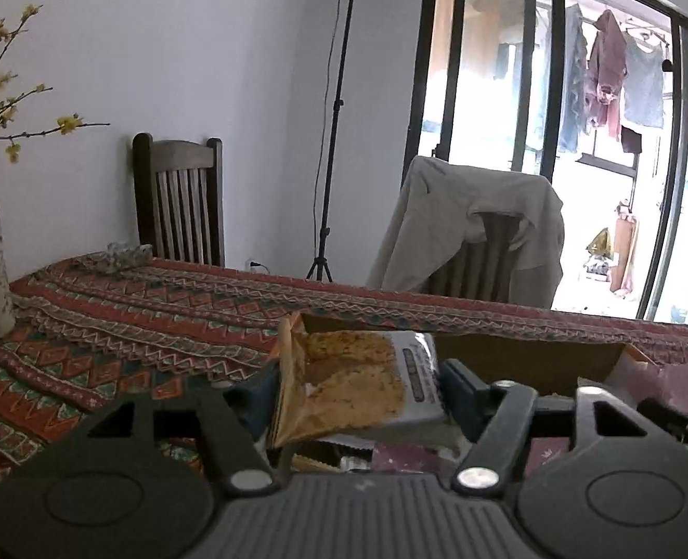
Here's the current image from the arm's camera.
| closer one (the brown cracker packet located at (354, 386), point (331, 135)) | the brown cracker packet located at (354, 386) |
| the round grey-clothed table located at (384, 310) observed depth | no round grey-clothed table in this image |
| sensor-to-cardboard box located at (526, 360) distance | 32.1 cm |
